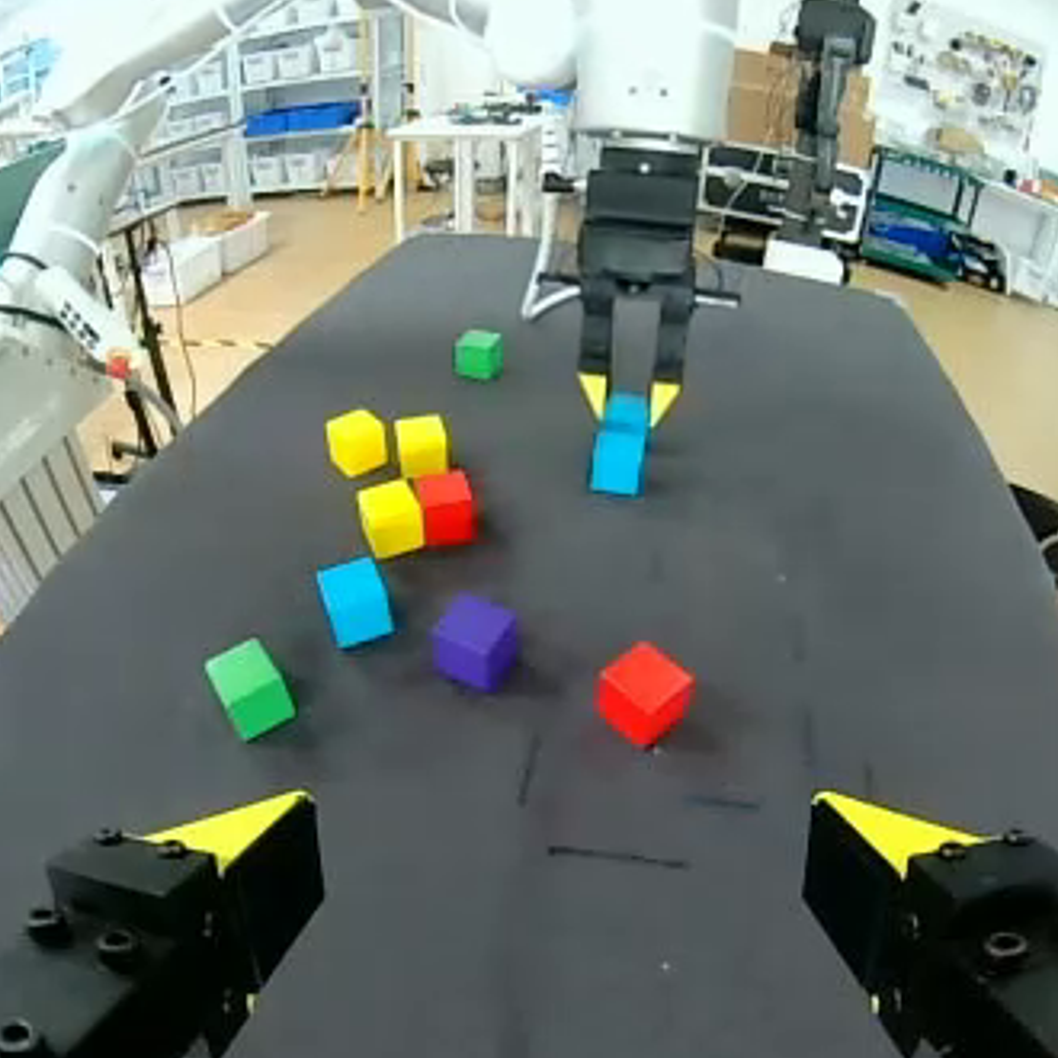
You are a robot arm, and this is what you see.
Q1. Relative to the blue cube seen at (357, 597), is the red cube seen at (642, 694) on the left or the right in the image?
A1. right

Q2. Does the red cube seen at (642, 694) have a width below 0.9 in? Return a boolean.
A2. false

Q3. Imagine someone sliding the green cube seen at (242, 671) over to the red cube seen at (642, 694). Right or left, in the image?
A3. right

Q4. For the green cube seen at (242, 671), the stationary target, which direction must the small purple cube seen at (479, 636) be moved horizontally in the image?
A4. left

